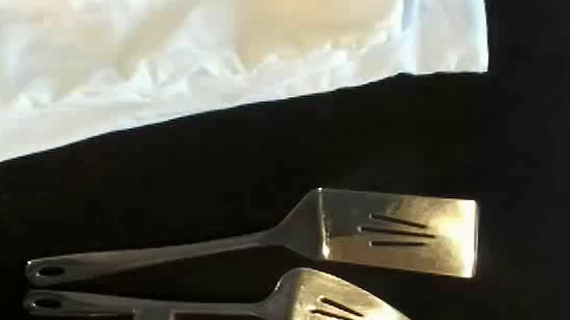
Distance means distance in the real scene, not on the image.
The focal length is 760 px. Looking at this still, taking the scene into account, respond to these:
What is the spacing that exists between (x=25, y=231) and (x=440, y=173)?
10.05 inches

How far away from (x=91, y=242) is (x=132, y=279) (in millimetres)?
36

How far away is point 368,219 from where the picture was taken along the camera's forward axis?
18.85 inches

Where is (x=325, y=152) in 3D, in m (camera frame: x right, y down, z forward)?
(0.024, -0.004, 0.458)

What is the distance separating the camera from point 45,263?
1.504 ft

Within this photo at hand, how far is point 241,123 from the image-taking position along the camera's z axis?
44.4 centimetres

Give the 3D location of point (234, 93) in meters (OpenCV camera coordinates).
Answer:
(-0.026, -0.033, 0.390)

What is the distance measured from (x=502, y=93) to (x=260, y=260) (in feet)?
0.579

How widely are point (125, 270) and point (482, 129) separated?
23.4 cm

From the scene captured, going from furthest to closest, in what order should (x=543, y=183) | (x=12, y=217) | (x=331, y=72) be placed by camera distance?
(x=543, y=183) → (x=12, y=217) → (x=331, y=72)

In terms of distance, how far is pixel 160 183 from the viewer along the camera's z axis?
0.452 metres

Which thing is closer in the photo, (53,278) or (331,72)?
(331,72)

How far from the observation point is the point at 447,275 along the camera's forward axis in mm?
503

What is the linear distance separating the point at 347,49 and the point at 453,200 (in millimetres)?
149

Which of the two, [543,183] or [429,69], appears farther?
[543,183]

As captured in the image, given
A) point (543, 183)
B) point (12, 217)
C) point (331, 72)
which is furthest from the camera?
point (543, 183)

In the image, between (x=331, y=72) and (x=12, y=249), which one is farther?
(x=12, y=249)

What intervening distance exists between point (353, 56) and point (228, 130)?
9.4 cm

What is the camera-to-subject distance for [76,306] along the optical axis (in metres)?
0.473

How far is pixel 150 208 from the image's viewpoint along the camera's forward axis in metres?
0.456

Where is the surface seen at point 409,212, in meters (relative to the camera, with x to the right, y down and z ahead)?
(0.077, 0.033, 0.480)

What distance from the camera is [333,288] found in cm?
49.6

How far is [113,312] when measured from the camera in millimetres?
480
